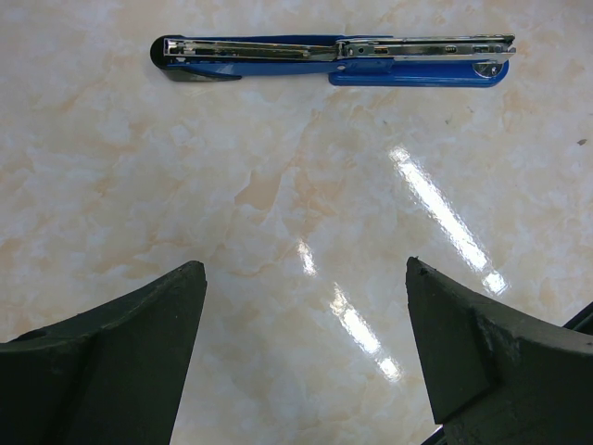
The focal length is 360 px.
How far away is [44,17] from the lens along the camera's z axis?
0.291 meters

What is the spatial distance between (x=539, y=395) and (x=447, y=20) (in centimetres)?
33.4

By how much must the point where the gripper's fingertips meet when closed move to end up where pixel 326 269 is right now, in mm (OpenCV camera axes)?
(20, 18, 145)

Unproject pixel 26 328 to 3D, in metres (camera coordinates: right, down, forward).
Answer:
(-0.213, 0.082, 0.278)

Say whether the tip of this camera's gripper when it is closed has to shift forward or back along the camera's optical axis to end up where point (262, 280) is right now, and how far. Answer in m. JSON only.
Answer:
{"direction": "forward", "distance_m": 0.141}

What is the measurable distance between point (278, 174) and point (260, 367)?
15.5 centimetres

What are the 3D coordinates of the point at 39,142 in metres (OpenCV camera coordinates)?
(-0.209, -0.064, 0.285)

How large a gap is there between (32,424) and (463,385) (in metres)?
0.093

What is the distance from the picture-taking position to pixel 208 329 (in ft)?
0.938

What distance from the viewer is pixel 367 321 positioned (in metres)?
0.293

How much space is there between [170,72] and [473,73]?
0.248 meters

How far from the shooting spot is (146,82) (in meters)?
0.293

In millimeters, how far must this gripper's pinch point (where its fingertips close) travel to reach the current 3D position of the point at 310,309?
151

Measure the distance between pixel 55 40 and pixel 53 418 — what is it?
32.9cm

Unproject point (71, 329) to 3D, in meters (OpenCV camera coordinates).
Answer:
(-0.051, 0.024, 0.079)

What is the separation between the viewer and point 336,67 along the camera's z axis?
11.19 inches

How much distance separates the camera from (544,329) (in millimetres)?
77

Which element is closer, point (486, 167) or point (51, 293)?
point (51, 293)

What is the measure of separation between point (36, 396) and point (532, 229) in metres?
0.345

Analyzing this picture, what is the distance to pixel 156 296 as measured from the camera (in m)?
0.103

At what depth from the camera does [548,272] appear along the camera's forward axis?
0.304 meters

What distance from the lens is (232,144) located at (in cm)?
29.4

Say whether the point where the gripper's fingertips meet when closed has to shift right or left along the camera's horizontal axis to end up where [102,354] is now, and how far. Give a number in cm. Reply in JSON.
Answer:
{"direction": "left", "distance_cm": 4.3}
